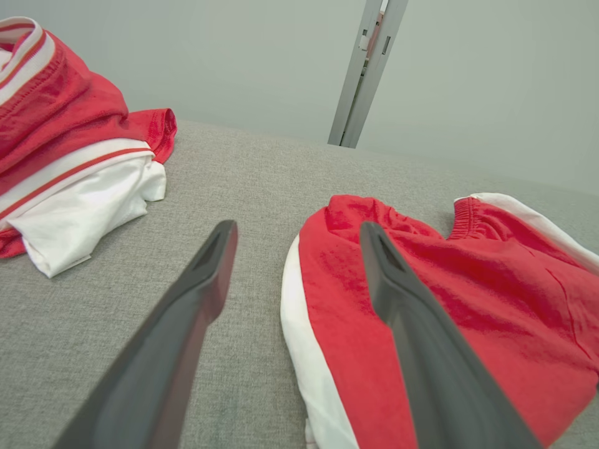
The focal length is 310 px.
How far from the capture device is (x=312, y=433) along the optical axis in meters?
0.155

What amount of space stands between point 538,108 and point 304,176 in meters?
0.740

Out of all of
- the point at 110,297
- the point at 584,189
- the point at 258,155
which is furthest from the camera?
the point at 584,189

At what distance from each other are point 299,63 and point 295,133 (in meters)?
0.159

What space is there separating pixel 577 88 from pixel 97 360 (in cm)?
102.8

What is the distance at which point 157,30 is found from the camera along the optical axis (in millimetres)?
591

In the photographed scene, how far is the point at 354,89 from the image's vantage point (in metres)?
0.689

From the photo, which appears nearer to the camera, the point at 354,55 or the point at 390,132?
the point at 354,55

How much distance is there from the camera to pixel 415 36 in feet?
2.055

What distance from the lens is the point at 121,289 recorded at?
0.188m

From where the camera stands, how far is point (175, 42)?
60.5cm

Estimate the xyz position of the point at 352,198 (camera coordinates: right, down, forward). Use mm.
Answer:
(43, -22, 252)

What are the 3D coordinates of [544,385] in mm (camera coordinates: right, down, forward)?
(148, 97, 184)

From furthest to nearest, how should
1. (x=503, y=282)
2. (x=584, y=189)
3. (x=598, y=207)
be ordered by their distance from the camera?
(x=584, y=189), (x=598, y=207), (x=503, y=282)

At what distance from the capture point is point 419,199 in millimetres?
349

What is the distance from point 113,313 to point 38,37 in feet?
0.576

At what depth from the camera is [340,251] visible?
0.214 m

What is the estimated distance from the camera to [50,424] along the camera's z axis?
0.133 m

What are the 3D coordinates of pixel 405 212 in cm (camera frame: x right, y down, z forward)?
(11.0, -1.2, 31.9)

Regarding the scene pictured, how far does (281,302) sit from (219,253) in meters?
0.127

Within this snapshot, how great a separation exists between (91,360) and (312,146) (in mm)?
352

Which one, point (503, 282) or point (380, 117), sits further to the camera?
point (380, 117)

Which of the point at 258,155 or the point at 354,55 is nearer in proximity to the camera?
the point at 258,155
